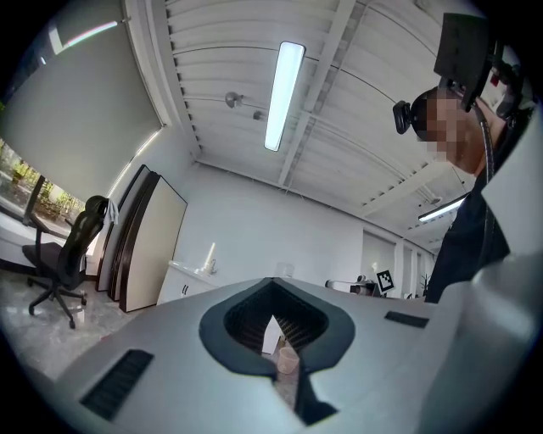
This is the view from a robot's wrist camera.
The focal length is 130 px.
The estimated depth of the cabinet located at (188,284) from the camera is 4.8 ft.
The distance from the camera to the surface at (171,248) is 6.3 ft.
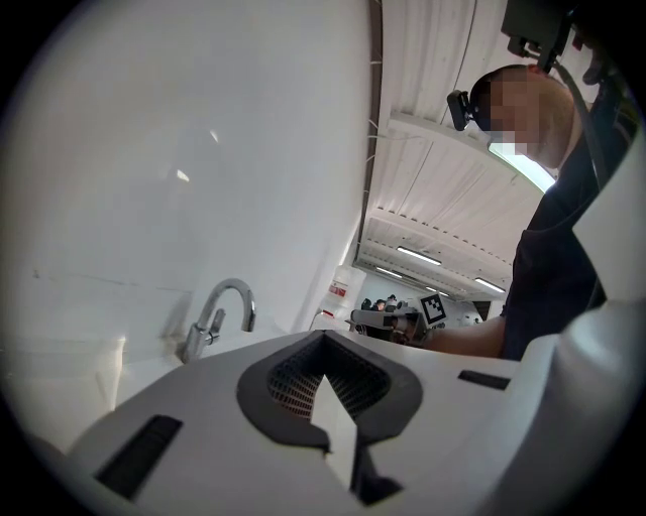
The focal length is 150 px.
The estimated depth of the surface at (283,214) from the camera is 2.0 ft.
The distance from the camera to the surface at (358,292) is 4.2 ft.
